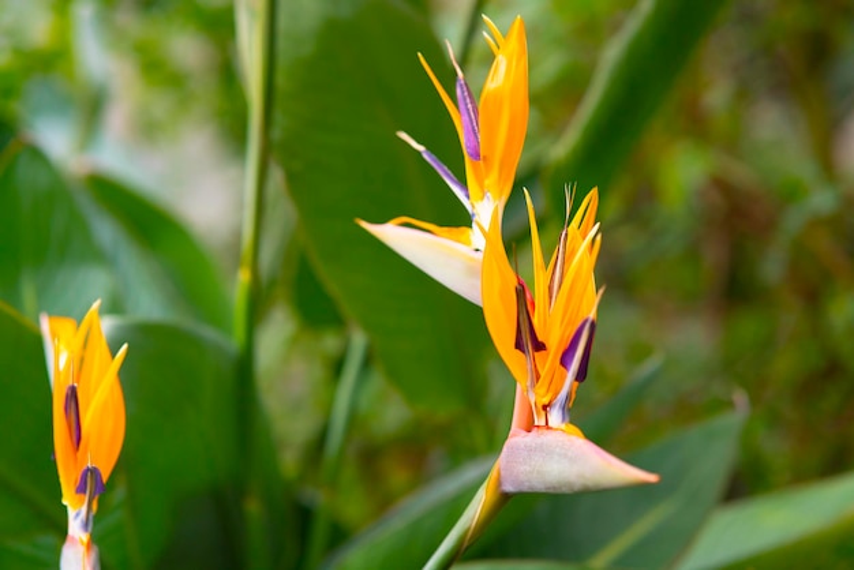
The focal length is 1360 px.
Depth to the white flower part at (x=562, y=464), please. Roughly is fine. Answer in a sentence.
The white flower part at (x=562, y=464) lies at roughly 66 cm from the camera.
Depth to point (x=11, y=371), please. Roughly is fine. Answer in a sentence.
Point (x=11, y=371) lies at roughly 106 cm from the camera.
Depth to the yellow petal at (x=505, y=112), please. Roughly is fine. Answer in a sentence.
The yellow petal at (x=505, y=112) lies at roughly 73 cm from the camera.
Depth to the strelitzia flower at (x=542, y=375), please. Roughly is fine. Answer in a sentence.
The strelitzia flower at (x=542, y=375) lies at roughly 70 cm from the camera.
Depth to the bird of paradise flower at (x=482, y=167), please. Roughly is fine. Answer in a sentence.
The bird of paradise flower at (x=482, y=167) lies at roughly 75 cm from the camera.
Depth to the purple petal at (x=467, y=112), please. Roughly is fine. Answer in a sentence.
The purple petal at (x=467, y=112) lies at roughly 75 cm from the camera.
